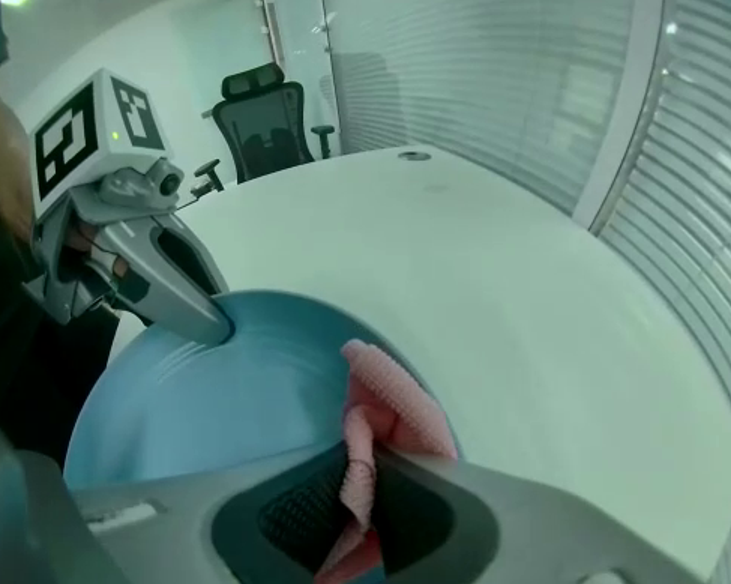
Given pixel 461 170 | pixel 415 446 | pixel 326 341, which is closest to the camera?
pixel 415 446

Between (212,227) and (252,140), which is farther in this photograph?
(252,140)

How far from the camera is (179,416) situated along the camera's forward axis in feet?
0.375

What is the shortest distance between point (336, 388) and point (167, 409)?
0.128 m

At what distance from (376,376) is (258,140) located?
4.942ft

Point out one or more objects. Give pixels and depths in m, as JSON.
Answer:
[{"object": "white table", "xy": [512, 243], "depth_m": 0.224}, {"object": "blue plate", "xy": [213, 394], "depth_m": 0.125}]

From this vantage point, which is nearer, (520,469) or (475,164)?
(520,469)

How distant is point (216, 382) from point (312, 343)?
7.5 centimetres

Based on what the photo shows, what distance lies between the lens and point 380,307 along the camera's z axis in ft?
0.584

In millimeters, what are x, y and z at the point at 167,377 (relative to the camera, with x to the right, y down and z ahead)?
(-149, 59, 129)

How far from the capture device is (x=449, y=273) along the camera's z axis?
19.7 cm

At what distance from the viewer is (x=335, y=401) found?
0.391 feet

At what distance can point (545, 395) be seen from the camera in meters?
0.117

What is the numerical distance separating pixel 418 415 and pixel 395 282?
0.399ft

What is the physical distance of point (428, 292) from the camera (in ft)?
0.606

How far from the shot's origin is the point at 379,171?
0.382 meters

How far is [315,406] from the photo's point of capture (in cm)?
11.9

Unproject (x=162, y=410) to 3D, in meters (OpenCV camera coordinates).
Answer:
(-0.147, 0.080, 0.115)
